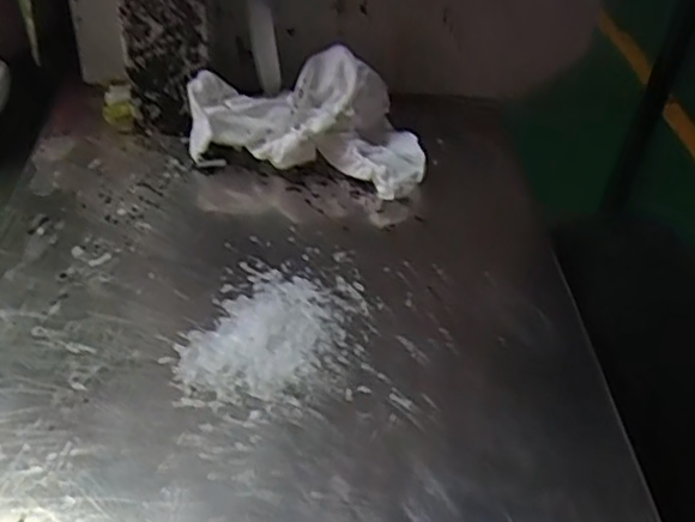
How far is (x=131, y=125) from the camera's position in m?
0.36

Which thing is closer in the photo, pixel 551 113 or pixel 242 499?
pixel 242 499

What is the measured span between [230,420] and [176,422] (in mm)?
18

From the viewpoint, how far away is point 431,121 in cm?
38.3

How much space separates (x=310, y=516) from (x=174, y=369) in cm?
7.3

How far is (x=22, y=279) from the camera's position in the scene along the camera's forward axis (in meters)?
0.29

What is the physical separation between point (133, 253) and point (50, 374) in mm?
65

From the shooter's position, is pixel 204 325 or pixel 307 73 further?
pixel 307 73

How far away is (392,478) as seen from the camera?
234mm

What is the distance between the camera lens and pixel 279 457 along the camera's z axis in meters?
0.24

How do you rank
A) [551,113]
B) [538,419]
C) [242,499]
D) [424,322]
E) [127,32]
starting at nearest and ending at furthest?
[242,499] → [538,419] → [424,322] → [127,32] → [551,113]

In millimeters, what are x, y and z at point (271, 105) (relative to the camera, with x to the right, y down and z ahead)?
(-35, -71, 338)

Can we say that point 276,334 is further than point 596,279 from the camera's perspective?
No

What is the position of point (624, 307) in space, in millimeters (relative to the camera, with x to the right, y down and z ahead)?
(131, 22, 347)

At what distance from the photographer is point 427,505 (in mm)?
229

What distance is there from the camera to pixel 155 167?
1.133 feet

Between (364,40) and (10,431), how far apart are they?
253 millimetres

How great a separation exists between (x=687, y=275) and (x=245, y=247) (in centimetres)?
21.6

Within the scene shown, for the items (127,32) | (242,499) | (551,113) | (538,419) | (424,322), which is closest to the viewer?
(242,499)

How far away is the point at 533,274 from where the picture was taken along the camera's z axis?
315mm

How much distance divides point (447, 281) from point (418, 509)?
0.342 feet

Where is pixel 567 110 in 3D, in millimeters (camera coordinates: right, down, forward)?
(257, -176, 859)

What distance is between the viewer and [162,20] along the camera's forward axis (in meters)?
0.33
